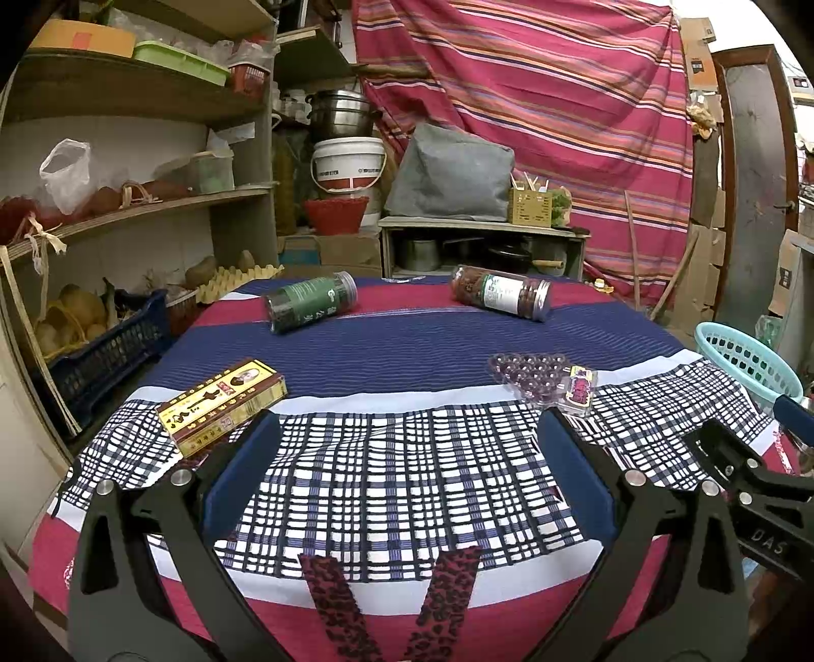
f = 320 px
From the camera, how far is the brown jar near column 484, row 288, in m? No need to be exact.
0.44 m
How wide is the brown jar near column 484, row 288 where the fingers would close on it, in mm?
54 mm
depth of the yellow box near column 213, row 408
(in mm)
221 mm
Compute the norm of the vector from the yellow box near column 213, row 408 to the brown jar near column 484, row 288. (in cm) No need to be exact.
37 cm
